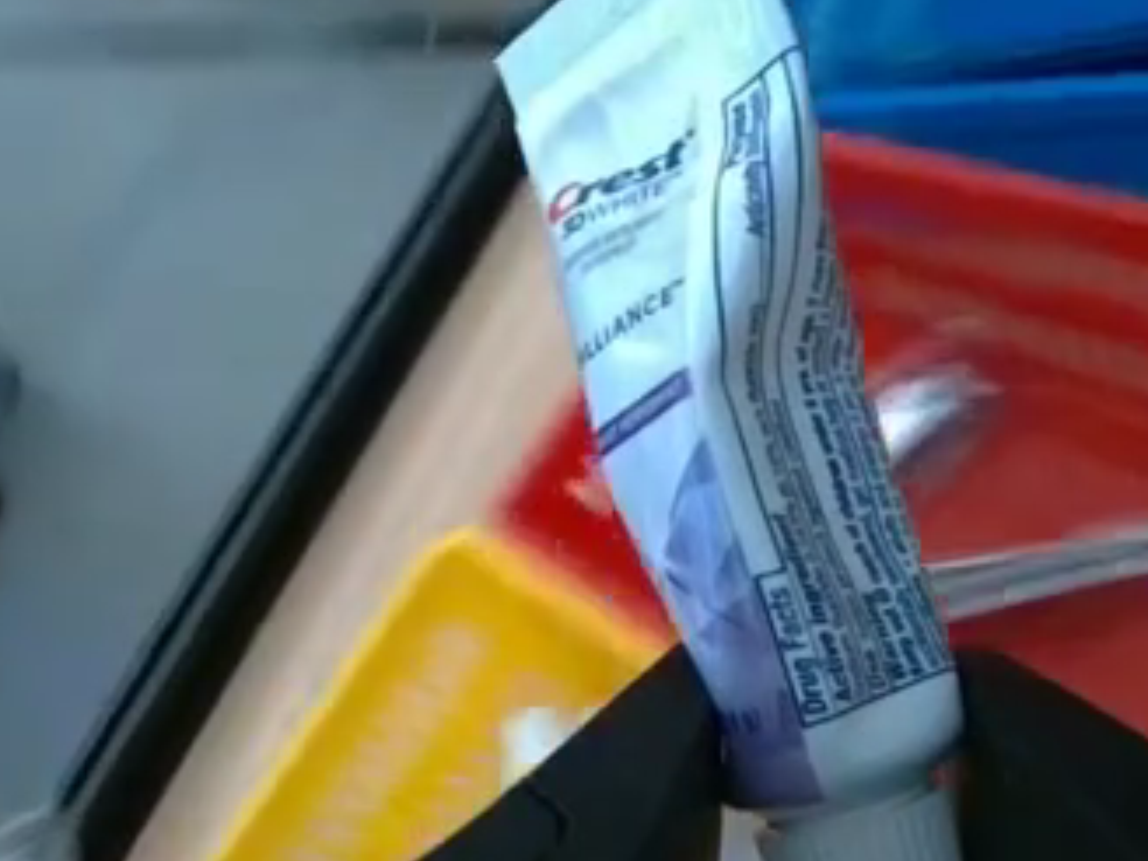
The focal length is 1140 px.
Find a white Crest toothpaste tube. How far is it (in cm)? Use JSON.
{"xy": [733, 393], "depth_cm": 9.0}
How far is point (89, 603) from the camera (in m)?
1.86
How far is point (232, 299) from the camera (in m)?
2.11
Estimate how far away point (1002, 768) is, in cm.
8.6
